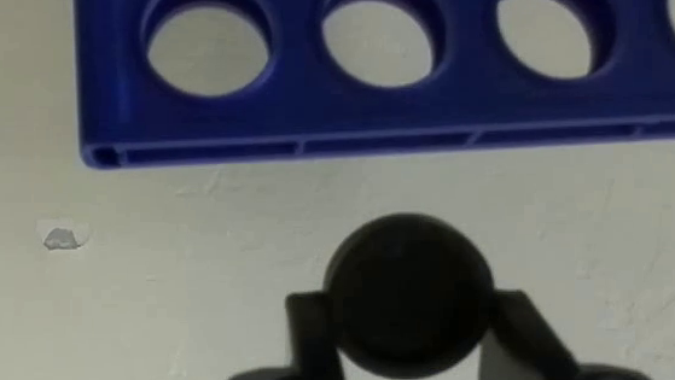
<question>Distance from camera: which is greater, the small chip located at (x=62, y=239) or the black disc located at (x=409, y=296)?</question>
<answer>The small chip is further.</answer>
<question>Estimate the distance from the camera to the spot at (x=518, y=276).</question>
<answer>The depth is 0.38 m.</answer>
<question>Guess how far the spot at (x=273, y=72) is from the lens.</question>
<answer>Somewhere near 0.17 m.</answer>
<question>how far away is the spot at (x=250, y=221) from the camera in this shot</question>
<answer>Maybe 0.36 m.</answer>
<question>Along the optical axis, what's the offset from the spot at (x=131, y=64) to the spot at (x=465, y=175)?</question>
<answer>About 0.22 m.</answer>
